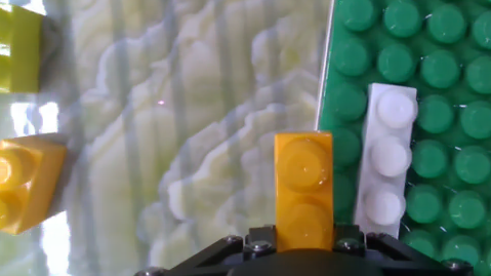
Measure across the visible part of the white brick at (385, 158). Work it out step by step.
True size ~ 3.2 cm
Opposite edges: (362, 156), (410, 162)
Size in the image = sqrt((410 - 362)**2 + (162 - 156)**2) = 48 px
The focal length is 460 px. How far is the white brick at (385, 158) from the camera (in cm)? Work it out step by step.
Distance from the camera = focal length * true size / size in the image = 460 * 3.2 / 48 = 30.7 cm
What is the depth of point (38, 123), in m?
0.36
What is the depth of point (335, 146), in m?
0.32
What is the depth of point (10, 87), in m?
0.33
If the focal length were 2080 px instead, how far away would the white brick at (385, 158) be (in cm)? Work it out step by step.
Distance from the camera = focal length * true size / size in the image = 2080 * 3.2 / 48 = 138.7 cm
